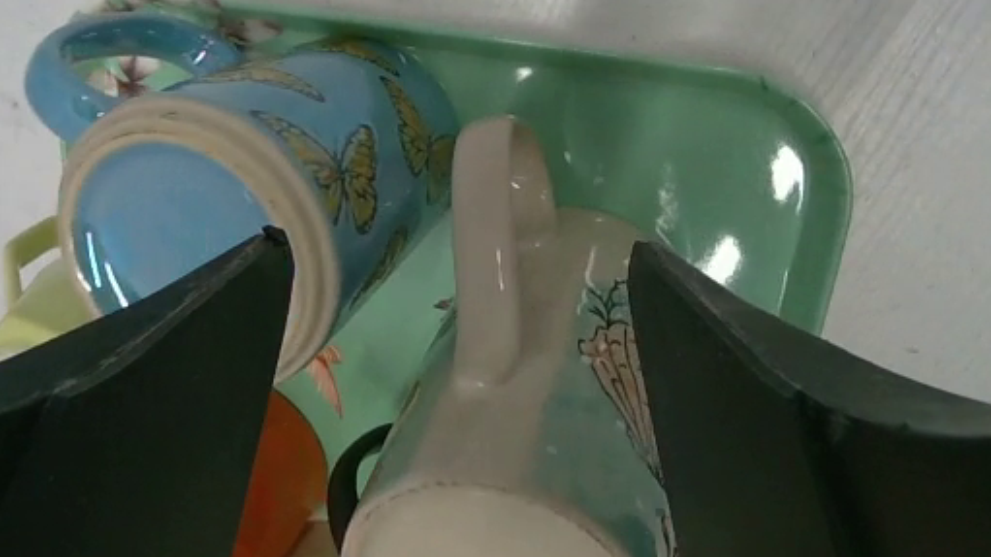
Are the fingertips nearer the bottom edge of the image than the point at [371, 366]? No.
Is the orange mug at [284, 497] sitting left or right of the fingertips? left
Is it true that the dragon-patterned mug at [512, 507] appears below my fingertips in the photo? Yes.
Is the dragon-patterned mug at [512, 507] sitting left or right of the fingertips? right
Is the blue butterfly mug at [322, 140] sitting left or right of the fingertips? left
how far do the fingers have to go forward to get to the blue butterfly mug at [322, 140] Around 4.8 cm forward.
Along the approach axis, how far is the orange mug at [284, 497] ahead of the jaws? About 1.2 cm along the axis.
